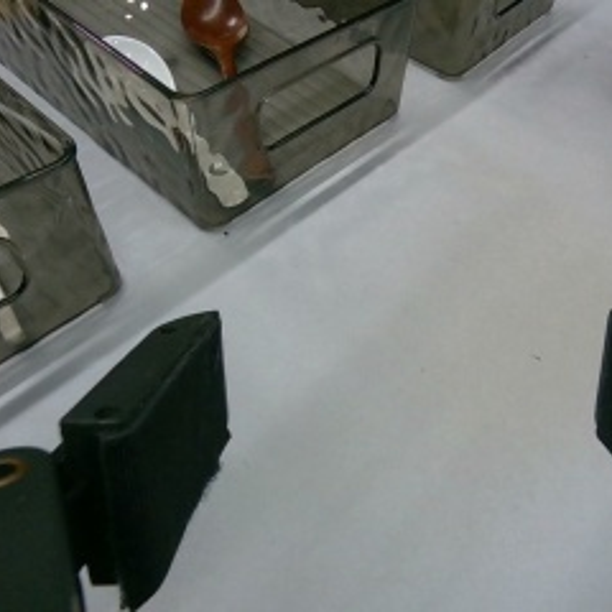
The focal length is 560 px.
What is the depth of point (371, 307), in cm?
25.6
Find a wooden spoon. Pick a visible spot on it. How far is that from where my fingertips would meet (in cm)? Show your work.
Where the fingertips would meet: pixel (416, 343), depth ~ 11.4 cm
Wooden spoon: pixel (220, 36), depth ~ 33.6 cm
Ahead = object depth - fingertip depth = 33.6 - 11.4 = 22.2 cm
Right of the fingertips ~ -10.0 cm
Down from the fingertips ~ -17.2 cm
Straight-line distance = sqrt(ahead**2 + right**2 + down**2) = sqrt(22.2**2 + (-10.0)**2 + (-17.2)**2) = 29.8 cm
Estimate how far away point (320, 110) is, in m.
0.330
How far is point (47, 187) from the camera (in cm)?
18.6
